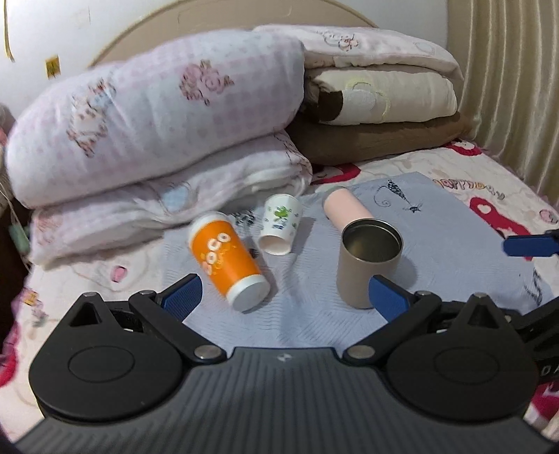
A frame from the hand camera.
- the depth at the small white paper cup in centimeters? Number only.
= 39.1
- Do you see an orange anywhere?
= No
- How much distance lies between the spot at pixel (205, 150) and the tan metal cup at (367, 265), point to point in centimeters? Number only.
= 32.6
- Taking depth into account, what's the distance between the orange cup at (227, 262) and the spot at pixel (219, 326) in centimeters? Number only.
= 8.9
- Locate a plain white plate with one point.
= No plain white plate visible
